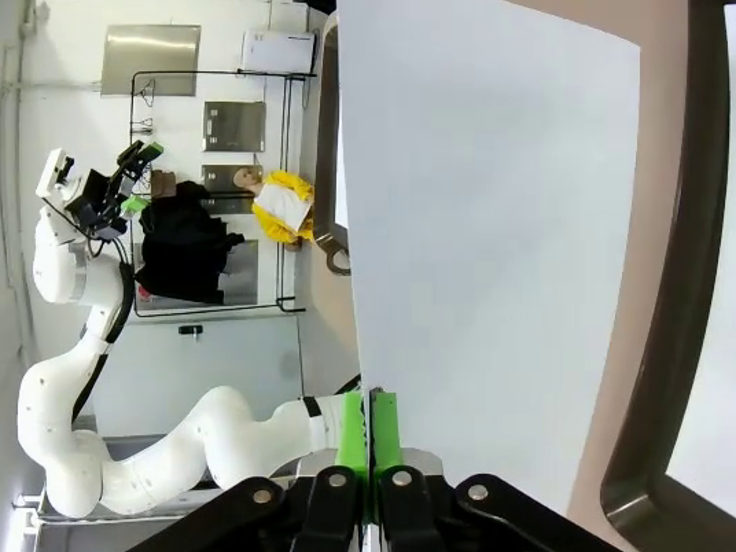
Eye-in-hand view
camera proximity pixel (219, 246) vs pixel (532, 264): Pixel (532, 264)
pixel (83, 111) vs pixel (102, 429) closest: Pixel (83, 111)
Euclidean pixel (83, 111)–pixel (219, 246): 1.76 meters
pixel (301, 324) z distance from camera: 4.94 meters
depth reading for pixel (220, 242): 4.22 meters
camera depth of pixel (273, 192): 4.11 meters
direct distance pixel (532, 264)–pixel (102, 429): 5.41 meters
